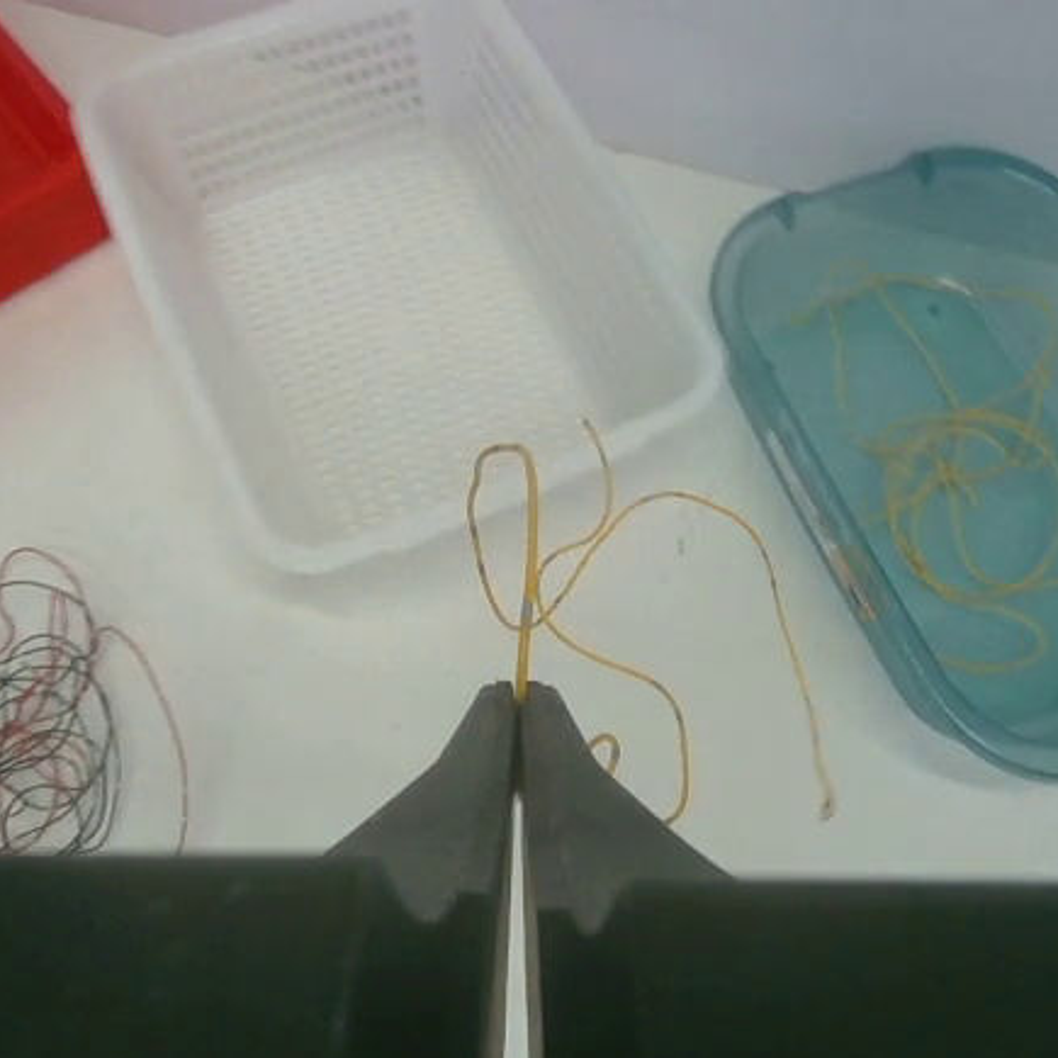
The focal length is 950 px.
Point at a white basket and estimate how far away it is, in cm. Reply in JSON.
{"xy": [397, 268], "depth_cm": 63.4}
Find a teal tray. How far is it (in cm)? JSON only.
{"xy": [1049, 511], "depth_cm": 59.5}
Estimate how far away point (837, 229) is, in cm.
59.8
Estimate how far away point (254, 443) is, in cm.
54.3
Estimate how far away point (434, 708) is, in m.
0.545
